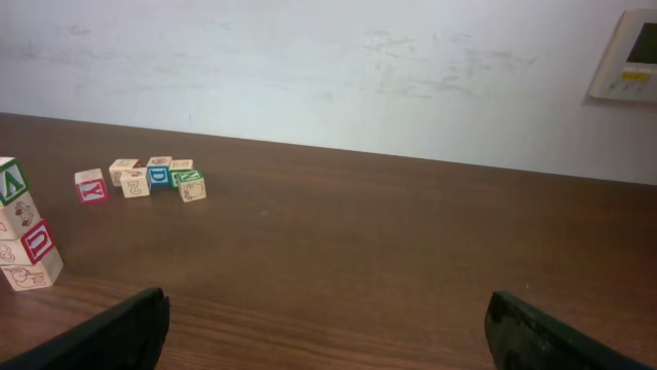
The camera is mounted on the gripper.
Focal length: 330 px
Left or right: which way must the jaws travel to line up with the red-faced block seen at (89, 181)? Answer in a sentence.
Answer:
Aligning the TCP with the red-faced block seen at (89, 181) requires a shift to the left.
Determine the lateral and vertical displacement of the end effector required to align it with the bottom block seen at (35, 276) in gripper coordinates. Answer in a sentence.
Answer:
The in-plane displacement from the gripper axis to the bottom block seen at (35, 276) amounts to 0.265 metres left and 0.131 metres down.
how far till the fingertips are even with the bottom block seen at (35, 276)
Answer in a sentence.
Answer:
Along the gripper's pointing direction, the bottom block seen at (35, 276) lies ahead of the fingertips by 0.164 metres.
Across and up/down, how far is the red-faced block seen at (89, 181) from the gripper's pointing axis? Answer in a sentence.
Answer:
To center the red-faced block seen at (89, 181) on the tool axis, the gripper moves 0.303 metres left and 0.101 metres down.
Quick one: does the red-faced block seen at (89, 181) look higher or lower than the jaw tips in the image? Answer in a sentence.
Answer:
The red-faced block seen at (89, 181) is higher in the image.
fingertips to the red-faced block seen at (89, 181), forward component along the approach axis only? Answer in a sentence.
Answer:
The remaining forward travel before the fingers are even with the red-faced block seen at (89, 181) is 0.311 metres.
